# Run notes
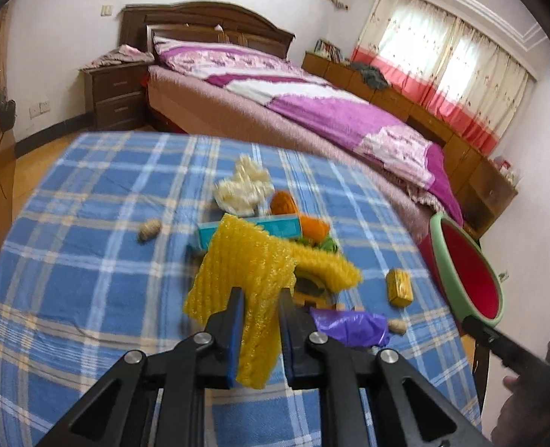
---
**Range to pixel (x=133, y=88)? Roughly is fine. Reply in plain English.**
Roughly 45 in.

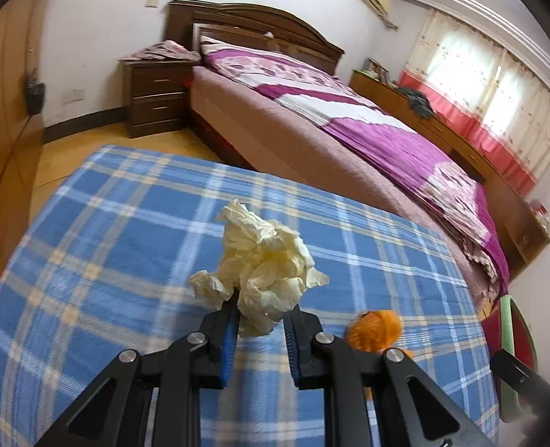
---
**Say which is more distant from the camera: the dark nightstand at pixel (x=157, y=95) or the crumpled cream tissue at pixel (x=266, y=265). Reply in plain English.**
The more distant is the dark nightstand.

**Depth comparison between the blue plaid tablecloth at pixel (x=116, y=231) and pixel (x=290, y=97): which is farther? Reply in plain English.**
That would be pixel (x=290, y=97).

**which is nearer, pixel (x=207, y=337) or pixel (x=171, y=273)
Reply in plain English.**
Pixel (x=207, y=337) is nearer.

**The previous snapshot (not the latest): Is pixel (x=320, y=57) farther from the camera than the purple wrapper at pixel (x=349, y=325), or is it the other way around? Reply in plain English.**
I'd go with pixel (x=320, y=57).

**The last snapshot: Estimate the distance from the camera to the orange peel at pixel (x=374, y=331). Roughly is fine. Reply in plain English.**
Estimated at 6 in.

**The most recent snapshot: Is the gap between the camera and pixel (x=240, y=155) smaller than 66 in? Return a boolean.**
True

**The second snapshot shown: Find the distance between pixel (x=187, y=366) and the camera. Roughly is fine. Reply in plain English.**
Approximately 2 in.

